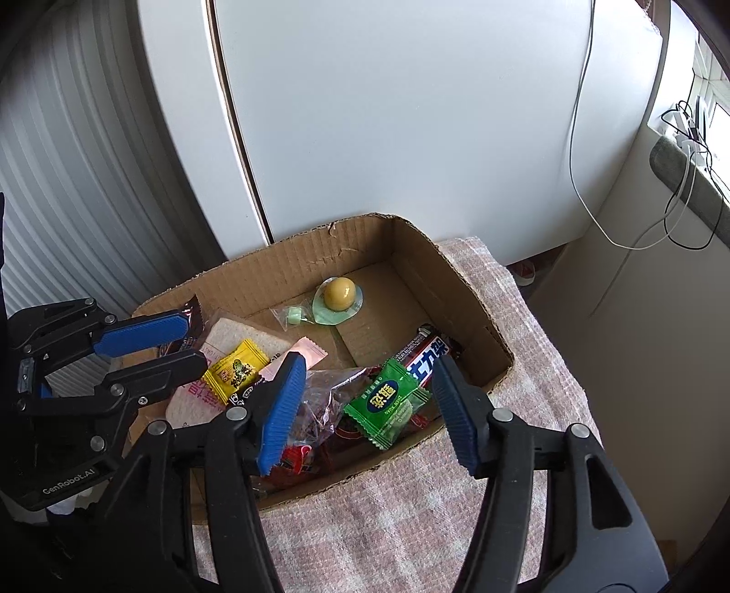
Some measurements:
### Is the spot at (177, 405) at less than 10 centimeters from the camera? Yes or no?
No.

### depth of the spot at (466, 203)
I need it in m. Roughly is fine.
0.29 meters.

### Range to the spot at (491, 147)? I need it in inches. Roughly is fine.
9 inches.

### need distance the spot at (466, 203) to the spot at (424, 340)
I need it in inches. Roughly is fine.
7 inches.

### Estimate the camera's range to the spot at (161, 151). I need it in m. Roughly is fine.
0.22 meters.

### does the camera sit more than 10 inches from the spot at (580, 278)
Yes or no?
Yes.

